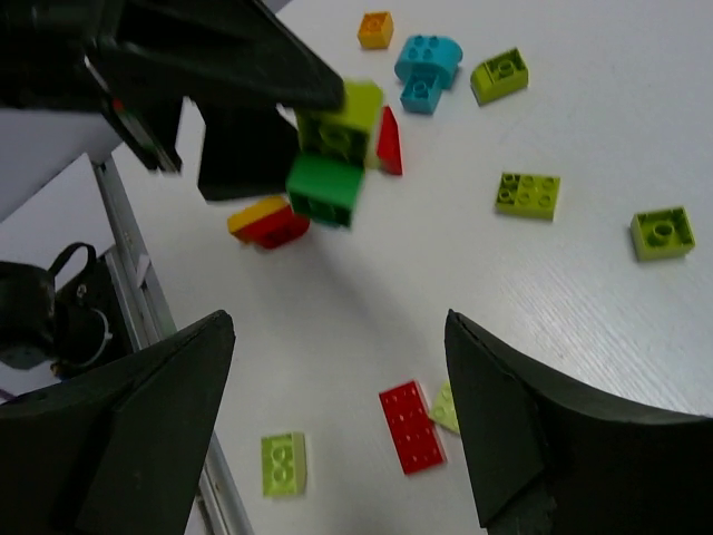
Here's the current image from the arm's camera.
Q1. Is the red flat brick inside 10 cm of the manipulator's finger tips? Answer yes or no.
A1. No.

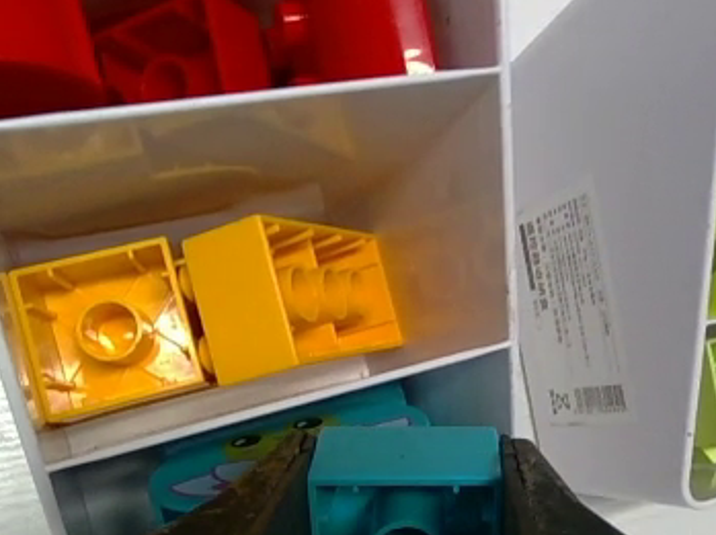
Q2. Is the cyan brick at pixel 407,531 inside 3 cm of the manipulator's finger tips? Answer yes or no.
A2. Yes.

